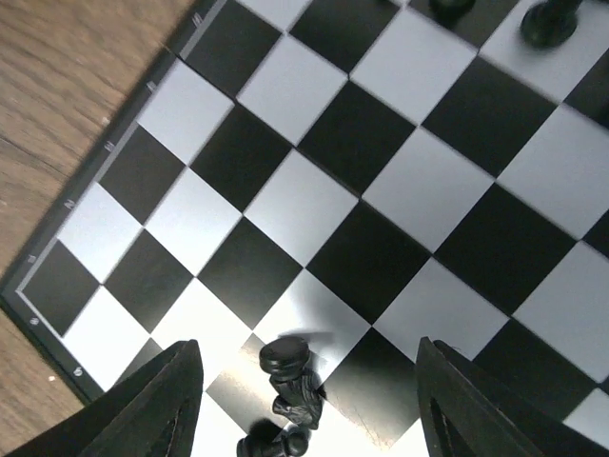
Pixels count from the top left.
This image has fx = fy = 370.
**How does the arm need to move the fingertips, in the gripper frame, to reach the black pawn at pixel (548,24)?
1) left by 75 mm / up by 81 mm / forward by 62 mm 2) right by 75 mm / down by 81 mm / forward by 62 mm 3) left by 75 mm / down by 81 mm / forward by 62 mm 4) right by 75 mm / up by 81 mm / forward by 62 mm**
4

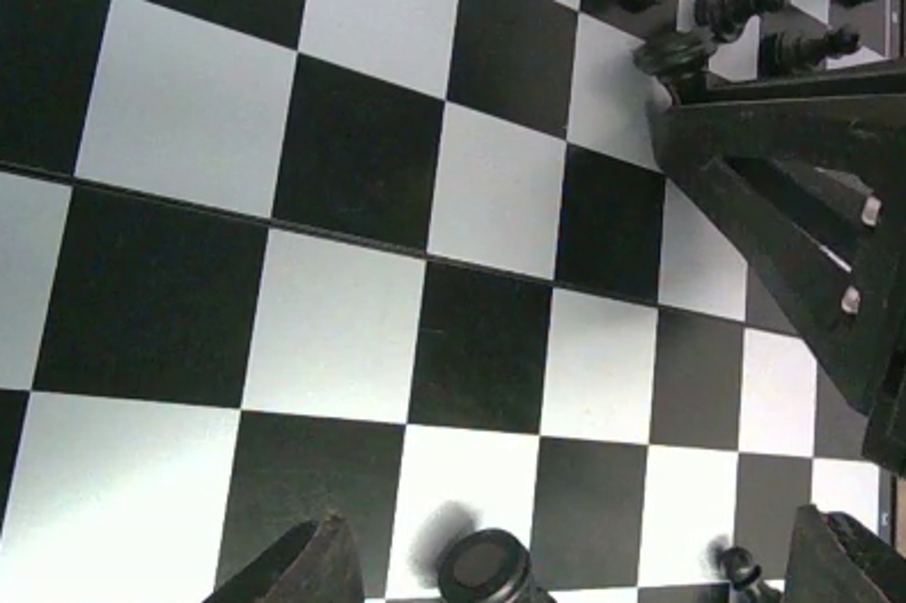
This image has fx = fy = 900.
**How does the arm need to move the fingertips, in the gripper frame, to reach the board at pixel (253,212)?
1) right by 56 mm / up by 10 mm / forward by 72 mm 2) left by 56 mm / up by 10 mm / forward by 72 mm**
2

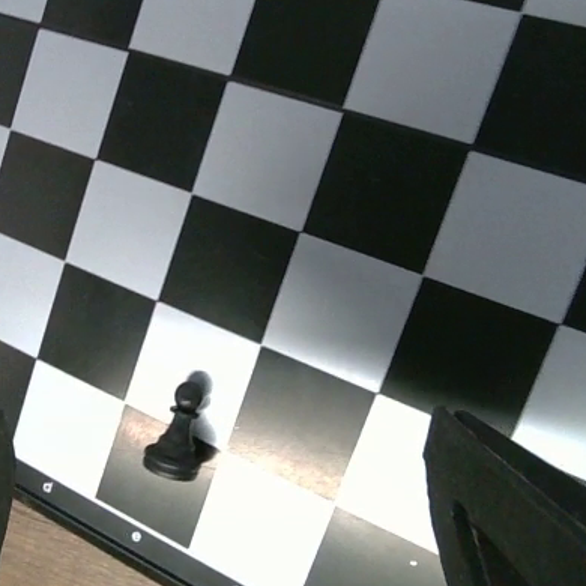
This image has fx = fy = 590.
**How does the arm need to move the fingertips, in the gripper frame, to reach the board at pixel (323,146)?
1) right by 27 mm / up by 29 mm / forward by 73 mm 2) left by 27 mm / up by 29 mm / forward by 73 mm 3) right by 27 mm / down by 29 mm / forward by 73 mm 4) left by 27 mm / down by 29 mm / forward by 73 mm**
1

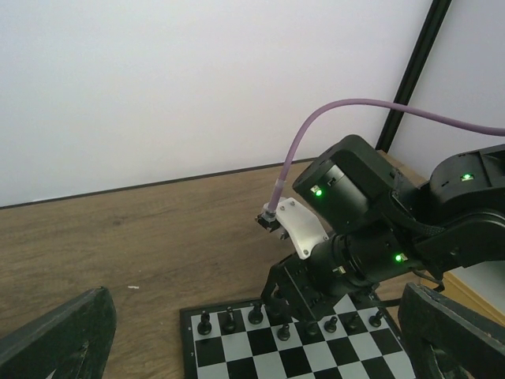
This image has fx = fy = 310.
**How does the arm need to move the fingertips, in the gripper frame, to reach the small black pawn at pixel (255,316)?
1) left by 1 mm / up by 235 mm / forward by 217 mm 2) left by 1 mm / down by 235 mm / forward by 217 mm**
2

